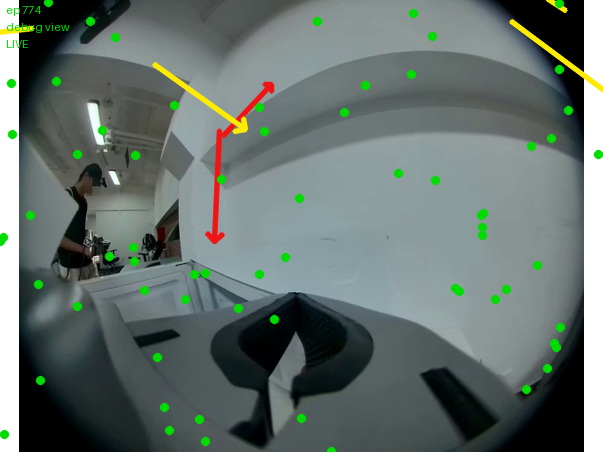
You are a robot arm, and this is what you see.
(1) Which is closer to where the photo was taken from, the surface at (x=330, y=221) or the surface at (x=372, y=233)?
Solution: surface at (x=372, y=233)
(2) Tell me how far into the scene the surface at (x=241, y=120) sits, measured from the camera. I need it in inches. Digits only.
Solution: 15
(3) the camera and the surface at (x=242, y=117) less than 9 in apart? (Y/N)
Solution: N
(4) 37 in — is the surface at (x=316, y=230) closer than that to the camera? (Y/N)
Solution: Y
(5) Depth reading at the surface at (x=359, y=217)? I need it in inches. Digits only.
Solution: 14
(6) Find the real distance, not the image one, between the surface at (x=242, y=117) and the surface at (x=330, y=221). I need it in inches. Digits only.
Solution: 19
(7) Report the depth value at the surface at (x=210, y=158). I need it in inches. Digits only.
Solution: 23
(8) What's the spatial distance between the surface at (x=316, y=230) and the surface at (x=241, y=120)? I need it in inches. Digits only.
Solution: 19
